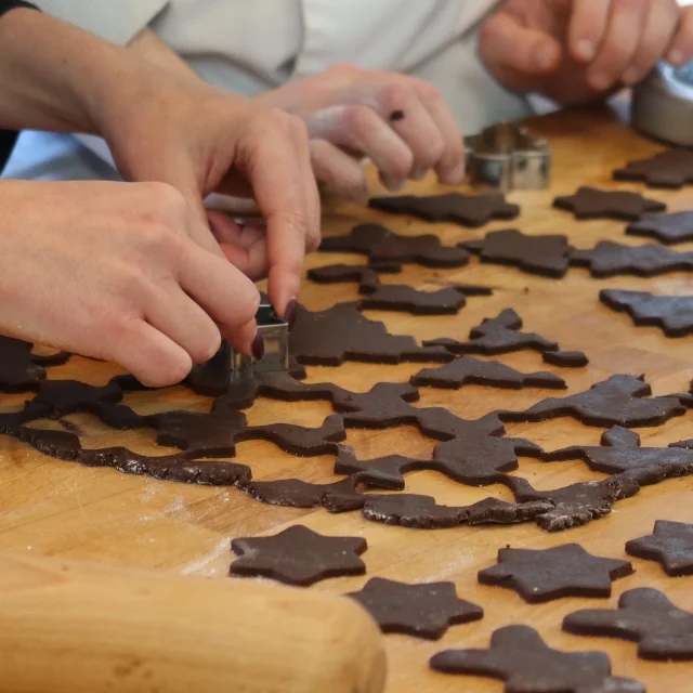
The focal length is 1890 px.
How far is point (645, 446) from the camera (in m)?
0.758
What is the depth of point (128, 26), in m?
0.995
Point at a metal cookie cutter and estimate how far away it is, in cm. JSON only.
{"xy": [508, 159], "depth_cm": 103.5}
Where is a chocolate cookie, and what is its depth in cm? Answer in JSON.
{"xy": [534, 665], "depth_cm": 62.9}
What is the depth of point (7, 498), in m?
0.722
